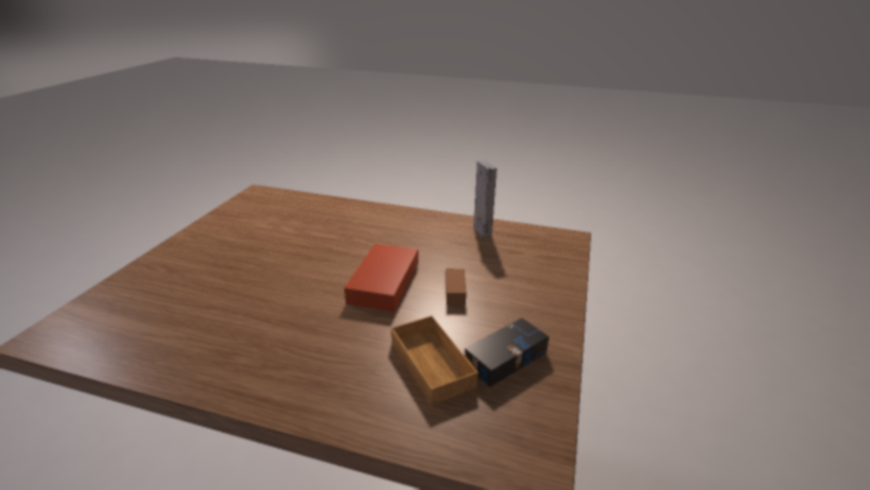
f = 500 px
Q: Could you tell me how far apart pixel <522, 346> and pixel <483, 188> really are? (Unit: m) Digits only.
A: 0.334
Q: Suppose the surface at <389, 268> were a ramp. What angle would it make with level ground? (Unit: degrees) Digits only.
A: 0
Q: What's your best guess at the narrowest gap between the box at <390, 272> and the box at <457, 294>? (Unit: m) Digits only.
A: 0.052
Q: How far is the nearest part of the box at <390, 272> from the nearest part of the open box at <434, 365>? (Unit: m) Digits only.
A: 0.057
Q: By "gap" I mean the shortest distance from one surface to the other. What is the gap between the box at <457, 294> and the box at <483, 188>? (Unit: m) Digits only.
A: 0.140
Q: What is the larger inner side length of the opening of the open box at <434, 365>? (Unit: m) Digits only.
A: 0.113
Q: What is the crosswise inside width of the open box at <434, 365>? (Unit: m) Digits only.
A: 0.056
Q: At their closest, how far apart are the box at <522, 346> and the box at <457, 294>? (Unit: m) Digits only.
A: 0.090
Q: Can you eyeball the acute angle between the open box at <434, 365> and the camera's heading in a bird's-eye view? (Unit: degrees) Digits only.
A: 27
